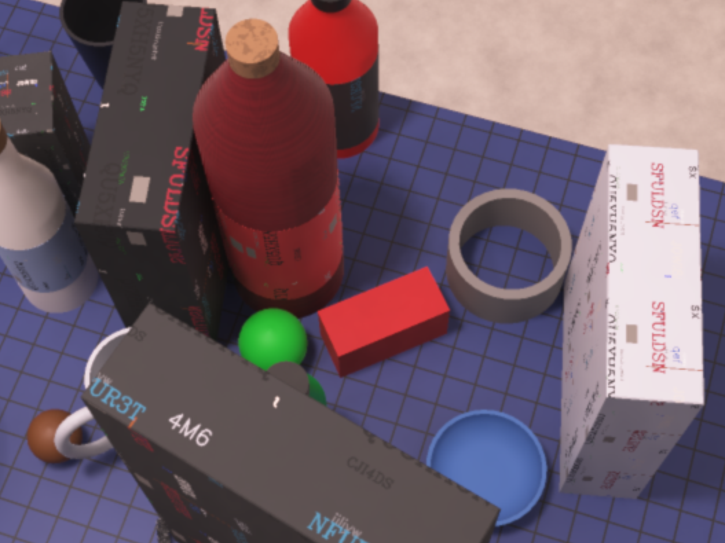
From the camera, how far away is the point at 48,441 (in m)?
0.920

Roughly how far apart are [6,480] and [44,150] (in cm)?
24.6

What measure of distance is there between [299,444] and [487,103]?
60.58 inches

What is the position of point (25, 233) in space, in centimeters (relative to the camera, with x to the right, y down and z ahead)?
(-22.9, -2.6, 87.7)

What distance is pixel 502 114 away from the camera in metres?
2.091

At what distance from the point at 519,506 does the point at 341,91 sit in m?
0.329

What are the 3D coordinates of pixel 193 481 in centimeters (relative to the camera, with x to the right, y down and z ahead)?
(-8.6, 10.7, 65.5)

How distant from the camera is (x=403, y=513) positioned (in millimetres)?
606

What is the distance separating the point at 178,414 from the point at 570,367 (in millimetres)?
383

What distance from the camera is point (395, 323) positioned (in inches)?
37.17

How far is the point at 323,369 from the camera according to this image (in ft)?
3.216

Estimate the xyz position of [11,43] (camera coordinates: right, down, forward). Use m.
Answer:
(-0.300, -0.196, 1.106)

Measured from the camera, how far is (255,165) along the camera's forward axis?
781 mm

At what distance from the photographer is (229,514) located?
0.680m

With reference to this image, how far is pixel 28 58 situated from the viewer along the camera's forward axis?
2.979ft

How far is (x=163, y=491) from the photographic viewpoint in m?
0.747
